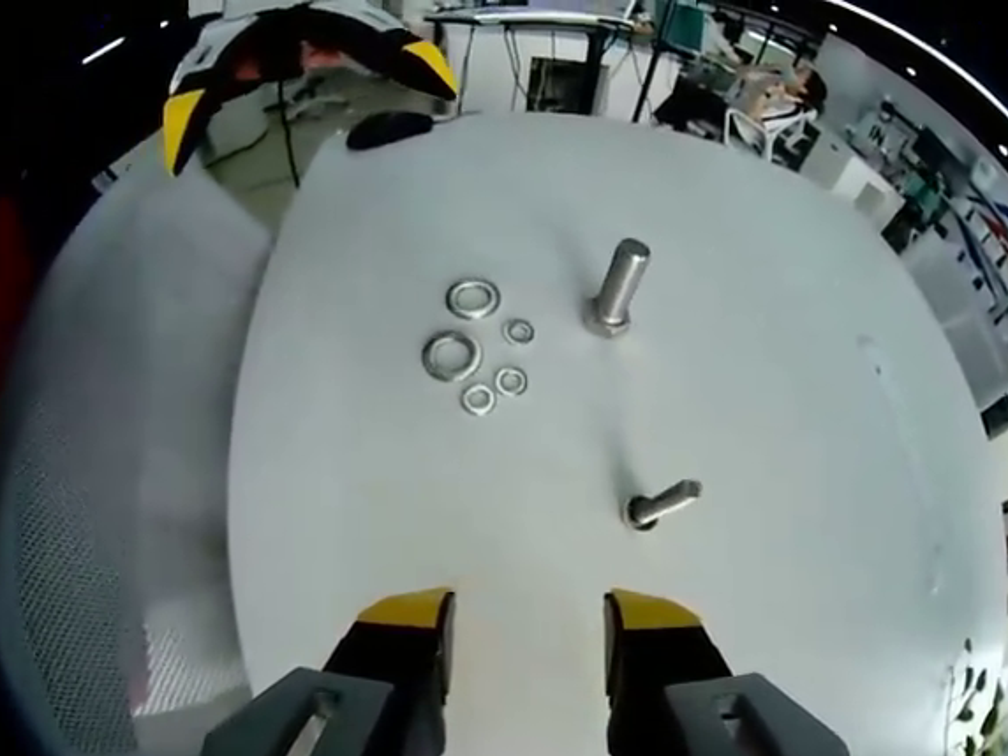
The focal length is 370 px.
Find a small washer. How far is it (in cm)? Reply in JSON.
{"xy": [469, 286], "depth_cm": 23.9}
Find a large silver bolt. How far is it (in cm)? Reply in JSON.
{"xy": [607, 312], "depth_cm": 21.7}
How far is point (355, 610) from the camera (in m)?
0.16
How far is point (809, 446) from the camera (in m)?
0.21
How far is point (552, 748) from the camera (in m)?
0.14
